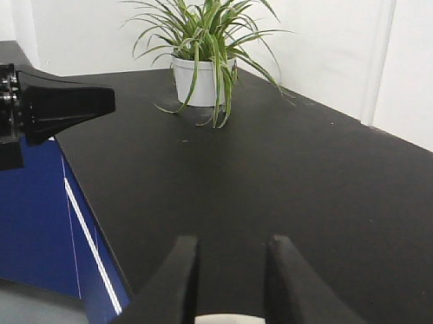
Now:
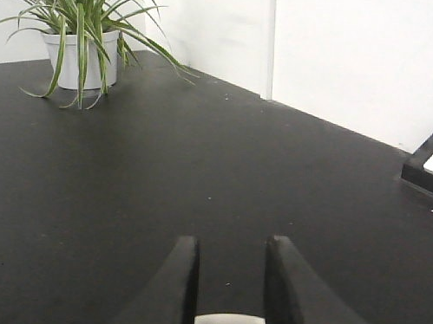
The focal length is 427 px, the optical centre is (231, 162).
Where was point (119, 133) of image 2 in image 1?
[261, 154]
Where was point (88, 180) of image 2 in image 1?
[263, 198]
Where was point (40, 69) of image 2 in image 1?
[152, 82]
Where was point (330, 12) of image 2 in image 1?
out of view
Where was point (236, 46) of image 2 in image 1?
[337, 75]
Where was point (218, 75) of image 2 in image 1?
[312, 97]
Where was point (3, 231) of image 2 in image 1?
[229, 238]
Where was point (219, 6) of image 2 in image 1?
[324, 38]
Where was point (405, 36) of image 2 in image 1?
out of view
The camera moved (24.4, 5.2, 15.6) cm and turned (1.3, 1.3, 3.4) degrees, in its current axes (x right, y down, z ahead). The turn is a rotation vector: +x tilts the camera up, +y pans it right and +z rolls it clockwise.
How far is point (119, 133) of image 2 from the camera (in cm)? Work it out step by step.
Same point in image 1: (261, 154)
Lens distortion: small
With the camera's turn undone = (261, 154) rotated by (-1.3, -1.3, -3.4) degrees = (251, 162)
Parallax in x = 251 - 119 = 132 px
Pixels from centre = 251 - 231 = 20 px
Depth = (focal length * move right - pixels from centre * move ahead) / parallax = (427 * 24.4 - 20 * 15.6) / 132 = (10418.8 - 312) / 132 = 10106.8 / 132 = 76.6 cm
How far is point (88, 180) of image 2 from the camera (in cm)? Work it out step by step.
Same point in image 1: (263, 198)
Lens distortion: small
With the camera's turn undone = (263, 198) rotated by (-1.3, -1.3, -3.4) degrees = (256, 206)
Parallax in x = 256 - 88 = 168 px
Pixels from centre = 256 - 231 = 25 px
Depth = (focal length * move right - pixels from centre * move ahead) / parallax = (427 * 24.4 - 25 * 15.6) / 168 = (10418.8 - 390) / 168 = 10028.8 / 168 = 59.7 cm
